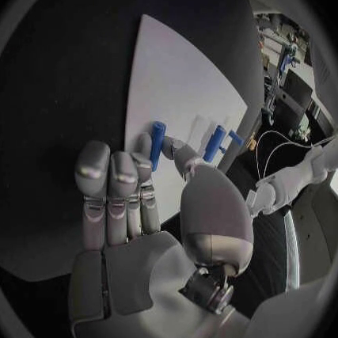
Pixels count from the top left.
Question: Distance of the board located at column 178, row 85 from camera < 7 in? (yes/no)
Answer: Yes

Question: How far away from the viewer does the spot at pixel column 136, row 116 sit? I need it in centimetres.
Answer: The depth is 9.6 cm.

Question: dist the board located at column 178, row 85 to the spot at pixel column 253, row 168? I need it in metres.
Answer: Close to 3.003 m.

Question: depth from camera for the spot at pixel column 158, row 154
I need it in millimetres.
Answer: The depth is 122 mm.

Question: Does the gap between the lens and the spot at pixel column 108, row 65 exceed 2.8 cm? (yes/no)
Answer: Yes

